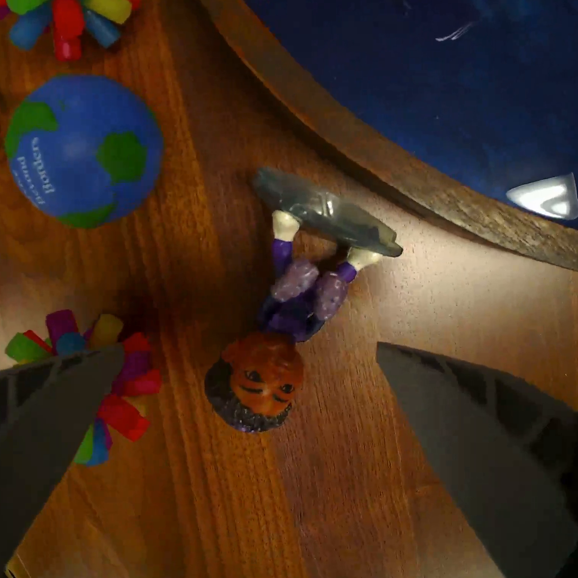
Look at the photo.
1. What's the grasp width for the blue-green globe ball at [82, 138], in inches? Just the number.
2.4
